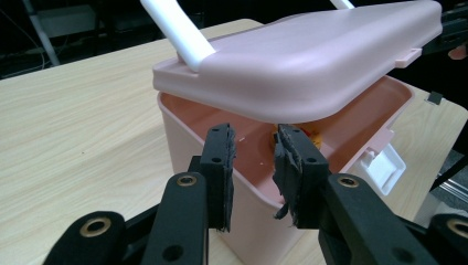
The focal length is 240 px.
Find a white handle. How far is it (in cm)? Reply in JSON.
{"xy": [193, 48], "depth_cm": 15.4}
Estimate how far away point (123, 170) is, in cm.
30.0
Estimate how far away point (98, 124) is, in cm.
35.8
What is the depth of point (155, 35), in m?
1.731
